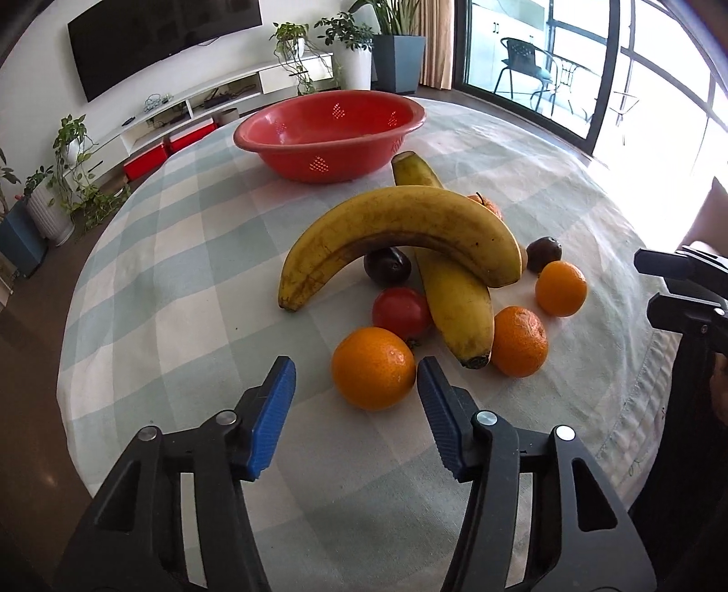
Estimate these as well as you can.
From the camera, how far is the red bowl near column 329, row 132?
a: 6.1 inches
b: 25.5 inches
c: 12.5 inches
c

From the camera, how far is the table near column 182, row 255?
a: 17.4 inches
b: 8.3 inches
b

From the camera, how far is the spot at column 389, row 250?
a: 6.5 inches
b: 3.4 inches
a

